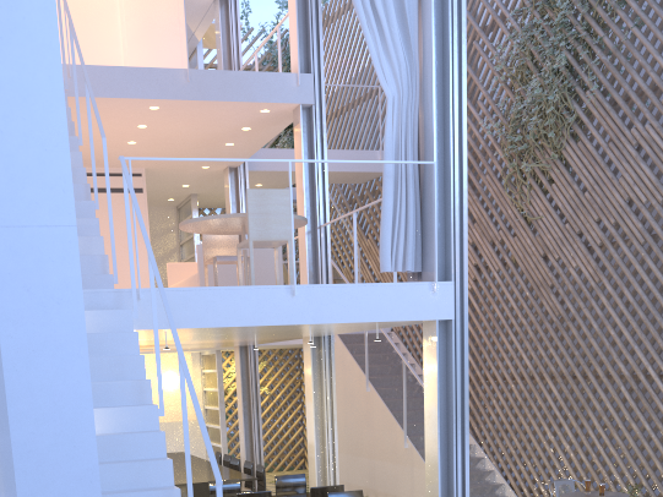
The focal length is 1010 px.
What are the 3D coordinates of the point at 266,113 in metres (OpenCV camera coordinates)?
(-0.40, -0.76, 6.77)

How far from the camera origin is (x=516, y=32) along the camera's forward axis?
7.29 meters

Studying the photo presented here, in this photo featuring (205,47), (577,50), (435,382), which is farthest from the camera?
(205,47)

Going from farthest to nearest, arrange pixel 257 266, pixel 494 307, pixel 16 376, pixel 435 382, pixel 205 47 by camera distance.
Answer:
pixel 205 47 → pixel 494 307 → pixel 257 266 → pixel 435 382 → pixel 16 376

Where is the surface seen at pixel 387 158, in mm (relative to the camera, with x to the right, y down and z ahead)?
(244, -361, 4812)

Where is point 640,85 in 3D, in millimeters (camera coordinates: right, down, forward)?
(1708, -836, 6285)

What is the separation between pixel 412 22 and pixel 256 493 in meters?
2.28

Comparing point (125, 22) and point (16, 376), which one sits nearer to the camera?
point (16, 376)

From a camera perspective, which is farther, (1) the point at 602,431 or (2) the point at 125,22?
(2) the point at 125,22

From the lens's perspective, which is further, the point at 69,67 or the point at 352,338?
the point at 352,338

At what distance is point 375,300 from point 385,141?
0.69 metres

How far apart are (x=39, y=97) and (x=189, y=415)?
4.15 meters

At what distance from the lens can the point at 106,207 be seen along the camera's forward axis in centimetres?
811

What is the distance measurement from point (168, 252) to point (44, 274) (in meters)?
7.76

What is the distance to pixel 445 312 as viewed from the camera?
15.5 feet

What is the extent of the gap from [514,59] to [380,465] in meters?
2.89

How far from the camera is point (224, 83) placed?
645cm

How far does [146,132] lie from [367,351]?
2.24 m

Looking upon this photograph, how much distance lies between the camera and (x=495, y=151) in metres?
7.64

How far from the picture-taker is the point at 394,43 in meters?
4.89

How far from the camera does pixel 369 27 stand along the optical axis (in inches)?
192

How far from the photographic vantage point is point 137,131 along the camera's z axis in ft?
23.2

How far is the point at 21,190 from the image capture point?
2.35m
